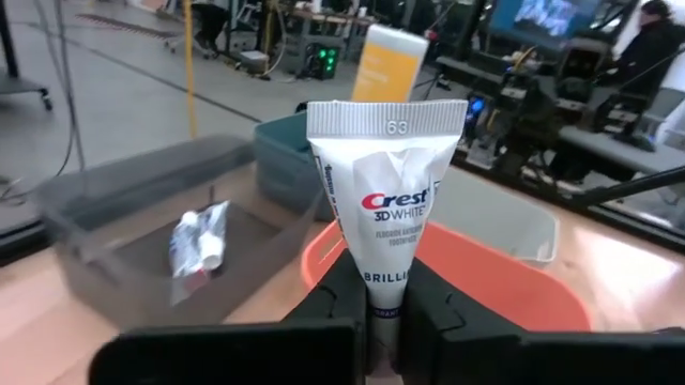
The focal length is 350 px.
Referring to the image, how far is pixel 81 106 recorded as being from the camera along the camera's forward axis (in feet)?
8.12

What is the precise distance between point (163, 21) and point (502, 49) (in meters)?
5.08

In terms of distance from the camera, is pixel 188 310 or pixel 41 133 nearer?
pixel 188 310

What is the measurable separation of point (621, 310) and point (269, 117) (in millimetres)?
2993

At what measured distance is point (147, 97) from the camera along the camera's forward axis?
2904 millimetres

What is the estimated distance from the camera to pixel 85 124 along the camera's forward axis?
2262 mm

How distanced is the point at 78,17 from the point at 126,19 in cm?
52.8

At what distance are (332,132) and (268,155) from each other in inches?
12.88

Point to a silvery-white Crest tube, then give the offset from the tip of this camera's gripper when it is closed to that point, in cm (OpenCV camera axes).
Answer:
(387, 193), offset (-0.1, -2.0, -3.6)

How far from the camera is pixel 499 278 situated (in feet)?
1.00

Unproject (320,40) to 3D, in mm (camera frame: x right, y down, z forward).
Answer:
(-299, -1881, 4171)

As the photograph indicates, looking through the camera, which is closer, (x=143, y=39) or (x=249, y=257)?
(x=249, y=257)

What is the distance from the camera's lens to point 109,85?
2961mm

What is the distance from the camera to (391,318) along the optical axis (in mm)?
82

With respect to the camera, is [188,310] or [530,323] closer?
[188,310]

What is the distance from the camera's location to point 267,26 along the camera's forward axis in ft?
13.26

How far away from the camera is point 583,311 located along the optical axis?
257 millimetres

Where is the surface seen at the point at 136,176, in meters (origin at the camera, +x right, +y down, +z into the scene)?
(-0.187, -0.017, 0.308)
